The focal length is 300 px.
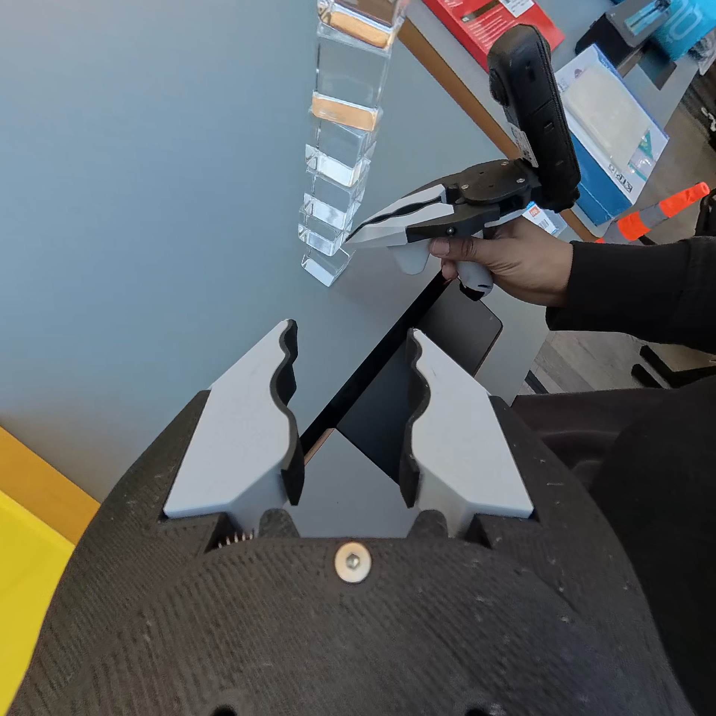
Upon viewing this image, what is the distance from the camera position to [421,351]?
114mm

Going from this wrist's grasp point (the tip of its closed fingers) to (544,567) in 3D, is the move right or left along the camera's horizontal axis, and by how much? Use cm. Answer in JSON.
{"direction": "right", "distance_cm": 3.3}

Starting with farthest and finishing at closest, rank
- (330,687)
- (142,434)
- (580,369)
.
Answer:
(580,369) → (142,434) → (330,687)

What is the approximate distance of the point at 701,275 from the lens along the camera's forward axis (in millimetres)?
240

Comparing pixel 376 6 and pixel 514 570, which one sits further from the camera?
pixel 376 6

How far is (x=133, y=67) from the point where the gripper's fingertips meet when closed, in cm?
39.9

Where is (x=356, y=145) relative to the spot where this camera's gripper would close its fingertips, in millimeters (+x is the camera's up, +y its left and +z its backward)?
(117, 1, -33)

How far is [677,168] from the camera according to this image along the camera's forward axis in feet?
9.18

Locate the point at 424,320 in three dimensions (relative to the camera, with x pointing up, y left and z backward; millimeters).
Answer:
(45, -81, -363)

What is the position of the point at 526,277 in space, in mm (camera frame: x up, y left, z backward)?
(72, -150, -268)

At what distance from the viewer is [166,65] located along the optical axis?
323 millimetres

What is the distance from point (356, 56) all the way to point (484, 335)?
0.32 m

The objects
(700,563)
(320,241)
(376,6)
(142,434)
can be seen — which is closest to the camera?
(376,6)

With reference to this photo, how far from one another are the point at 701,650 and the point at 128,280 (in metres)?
0.44

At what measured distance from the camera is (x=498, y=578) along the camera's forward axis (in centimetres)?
4.8

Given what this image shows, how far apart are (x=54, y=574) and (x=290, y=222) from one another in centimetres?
34.6

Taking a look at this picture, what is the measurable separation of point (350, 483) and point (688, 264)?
340 millimetres

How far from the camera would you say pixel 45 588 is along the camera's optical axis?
197 mm

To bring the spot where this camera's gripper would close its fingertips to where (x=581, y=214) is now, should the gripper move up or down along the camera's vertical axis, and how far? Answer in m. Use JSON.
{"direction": "up", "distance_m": 0.229}

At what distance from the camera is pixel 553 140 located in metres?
0.21

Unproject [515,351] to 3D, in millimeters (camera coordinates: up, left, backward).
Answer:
(8, -211, -402)

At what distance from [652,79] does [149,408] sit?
1351 millimetres

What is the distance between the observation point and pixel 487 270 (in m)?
0.30

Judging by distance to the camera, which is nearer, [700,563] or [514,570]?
[514,570]

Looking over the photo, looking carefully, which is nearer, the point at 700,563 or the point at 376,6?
the point at 376,6

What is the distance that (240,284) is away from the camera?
295 mm

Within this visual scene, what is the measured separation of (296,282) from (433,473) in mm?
281
